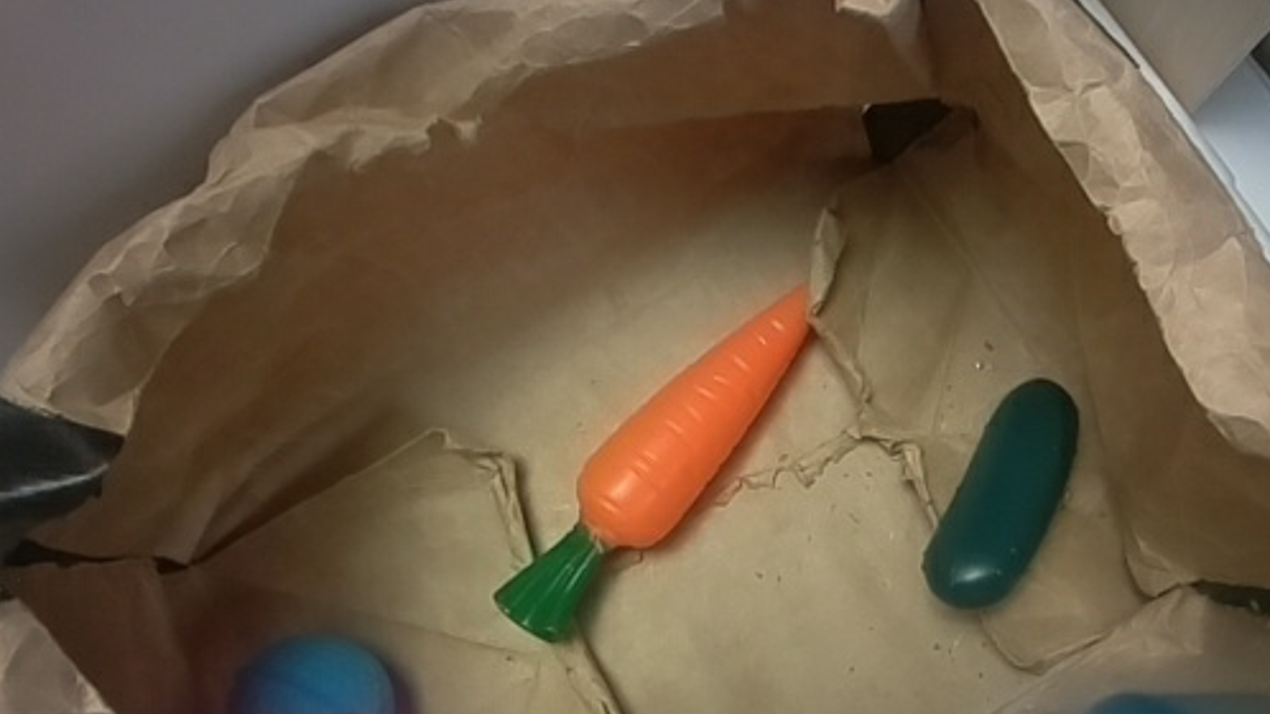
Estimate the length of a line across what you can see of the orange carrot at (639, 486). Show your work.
Real size ≈ 11.0 cm
Opposite edges: (510, 616), (808, 319)
Size in pixels = √((808 − 510)² + (616 − 319)²) = 421 px
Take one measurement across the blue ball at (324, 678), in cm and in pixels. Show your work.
Real size ≈ 3.5 cm
Opposite edges: (242, 675), (392, 681)
Size in pixels = √((392 − 242)² + (681 − 675)²) = 150 px
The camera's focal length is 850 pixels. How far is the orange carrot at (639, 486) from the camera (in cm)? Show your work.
Distance = focal length × real size / size in pixels = 850 × 11.0 / 421 = 22.2 cm
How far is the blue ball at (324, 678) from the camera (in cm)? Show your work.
Distance = focal length × real size / size in pixels = 850 × 3.5 / 150 = 19.8 cm
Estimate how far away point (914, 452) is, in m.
0.228
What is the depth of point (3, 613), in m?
0.120
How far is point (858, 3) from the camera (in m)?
0.129
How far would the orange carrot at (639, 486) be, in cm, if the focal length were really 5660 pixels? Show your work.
Distance = focal length × real size / size in pixels = 5660 × 11.0 / 421 = 147.9 cm
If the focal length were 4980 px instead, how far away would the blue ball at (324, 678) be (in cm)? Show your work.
Distance = focal length × real size / size in pixels = 4980 × 3.5 / 150 = 116.2 cm
